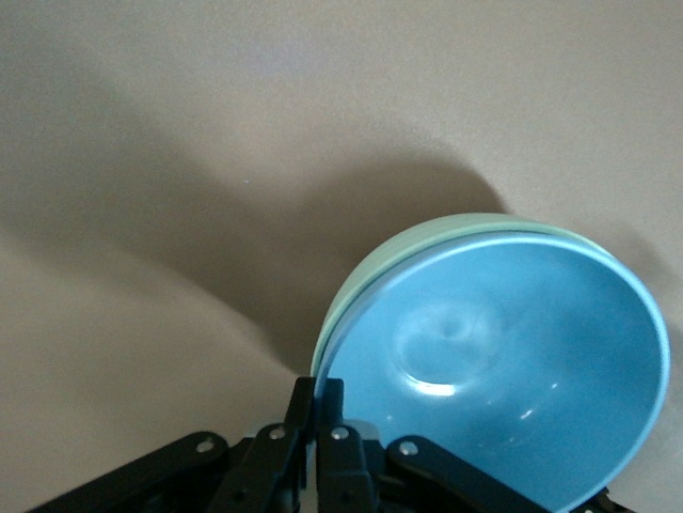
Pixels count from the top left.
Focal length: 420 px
Depth estimate for the blue bowl seen at (x=501, y=362), please. (in inches) Answer in JSON.
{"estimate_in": 7.7}

Is it the case that pixel (x=522, y=223) lies farther from the camera than pixel (x=599, y=233)? Answer in JSON.
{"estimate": false}

What's the z-distance of pixel (x=374, y=122) from the camera, in inches? Answer in JSON.
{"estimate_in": 6.8}

